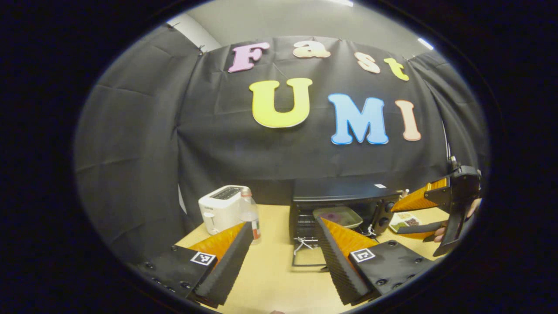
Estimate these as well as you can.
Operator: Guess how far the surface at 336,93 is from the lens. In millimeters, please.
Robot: 650 mm.
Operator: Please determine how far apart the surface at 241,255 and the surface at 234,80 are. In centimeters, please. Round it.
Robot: 97 cm.
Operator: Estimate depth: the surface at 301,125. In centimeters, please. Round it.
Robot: 67 cm.
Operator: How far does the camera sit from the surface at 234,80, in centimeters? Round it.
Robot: 74 cm.
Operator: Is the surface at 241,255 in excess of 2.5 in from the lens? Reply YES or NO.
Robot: YES.
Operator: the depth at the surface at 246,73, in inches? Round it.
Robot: 29 in.
